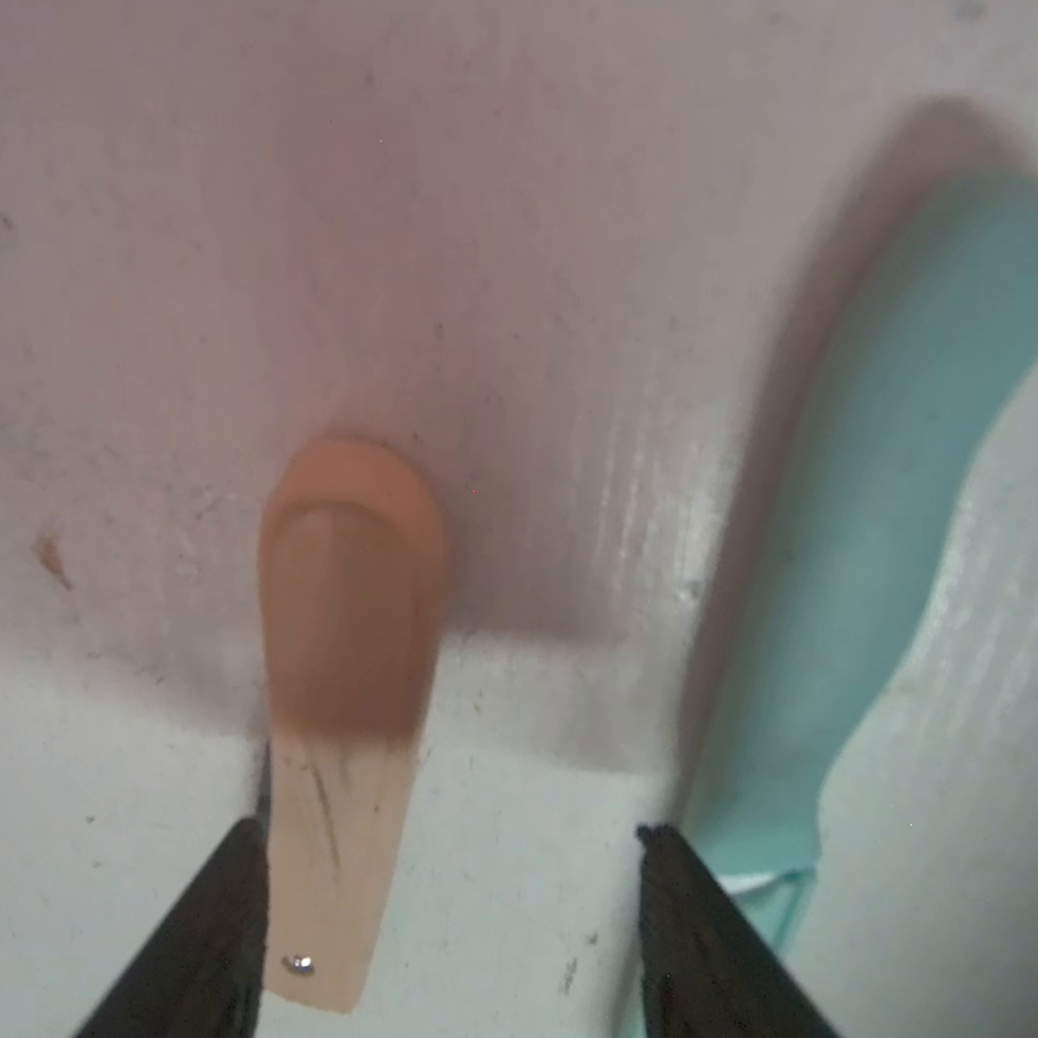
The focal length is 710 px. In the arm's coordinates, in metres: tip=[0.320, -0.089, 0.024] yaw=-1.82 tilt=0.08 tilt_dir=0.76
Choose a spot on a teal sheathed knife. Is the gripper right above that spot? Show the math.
Teal sheathed knife: at (981, 281)
Where the gripper would land: (452, 774)
Offset right in the image: about 0.051 m
Offset up in the image: about 0.072 m
Image right, in the arm's axes = (cos(yaw), sin(yaw)) = (cos(-1.82), sin(-1.82)) = (-0.247, -0.969)
Image up, in the arm's axes = (-sin(yaw), cos(yaw)) = (0.969, -0.247)
Move = offset right * image right + offset up * image up = 0.051 * (-0.247, -0.969) + 0.072 * (0.969, -0.247) = (0.057, -0.067) m
Target = tip + move = (0.320, -0.089) + (0.057, -0.067) = (0.377, -0.156) m
Distance to move = sqrt(0.057^2 + (-0.067)^2) = 0.088 m
Lined up (within 0.02 m)? 0.088 >= 0.02, so no
